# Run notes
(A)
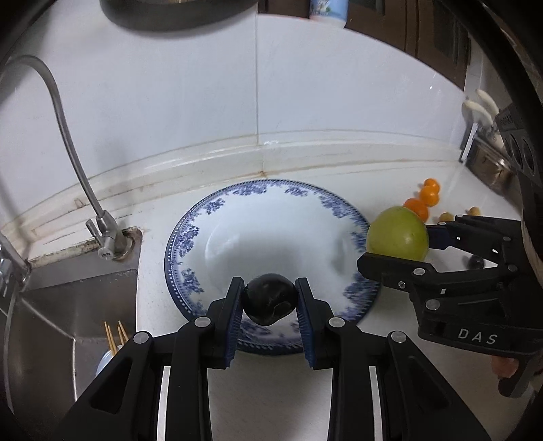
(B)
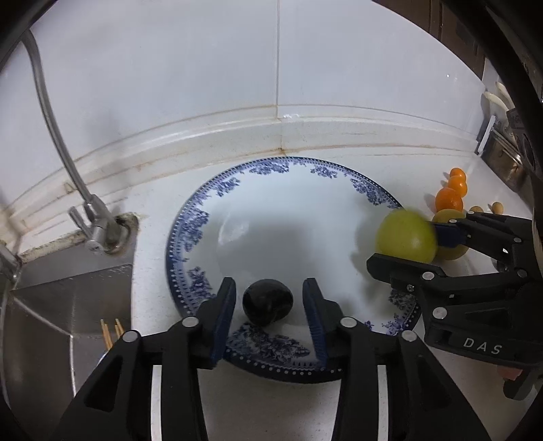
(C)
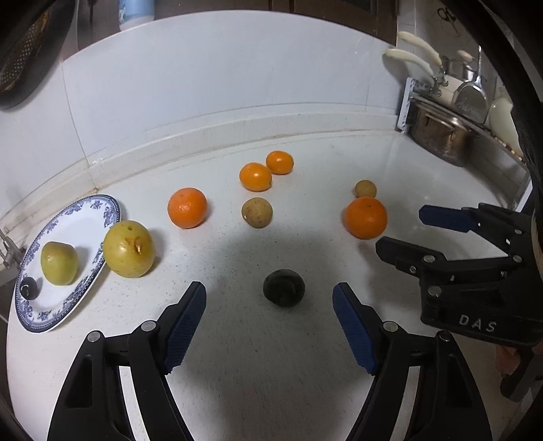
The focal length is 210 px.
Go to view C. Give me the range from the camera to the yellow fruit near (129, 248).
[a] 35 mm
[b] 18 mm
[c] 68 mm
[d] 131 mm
[d] 131 mm
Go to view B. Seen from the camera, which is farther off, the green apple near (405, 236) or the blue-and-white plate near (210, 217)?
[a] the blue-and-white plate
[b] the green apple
[a] the blue-and-white plate
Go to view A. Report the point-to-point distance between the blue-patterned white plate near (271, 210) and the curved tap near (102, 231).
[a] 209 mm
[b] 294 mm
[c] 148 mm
[a] 209 mm
